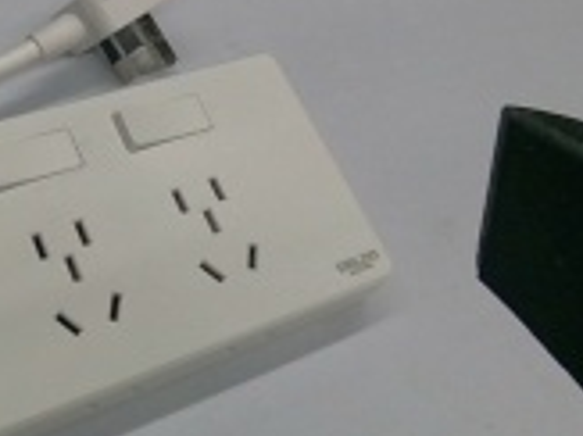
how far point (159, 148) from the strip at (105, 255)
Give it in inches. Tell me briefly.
It comes to 1.5 inches.
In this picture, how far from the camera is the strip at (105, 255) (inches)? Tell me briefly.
Maybe 8.4 inches.
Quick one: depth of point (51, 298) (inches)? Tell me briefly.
Roughly 8.0 inches.
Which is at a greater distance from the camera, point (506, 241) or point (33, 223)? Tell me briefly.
Point (33, 223), by depth.
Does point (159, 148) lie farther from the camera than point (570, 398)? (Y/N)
N.
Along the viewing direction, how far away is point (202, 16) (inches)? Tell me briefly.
The camera is 11.5 inches from point (202, 16).
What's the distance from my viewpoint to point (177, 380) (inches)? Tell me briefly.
Roughly 9.1 inches from the viewpoint.
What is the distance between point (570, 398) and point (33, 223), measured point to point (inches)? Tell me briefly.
About 7.1 inches, straight-line.
